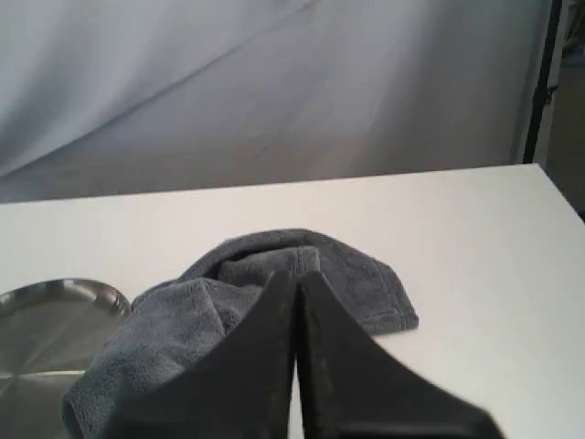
the point at (435, 53) further from lens than the point at (106, 159)
No.

Where along the depth axis is the point at (368, 46), counting from the camera?
About 41.9 inches.

Depth estimate for the point at (55, 128), please.
About 47.7 inches.

How far does the point at (69, 55) sit from the point at (435, 53)?
About 34.4 inches.

Please report the distance between the lens and the point at (58, 159).
About 50.0 inches.

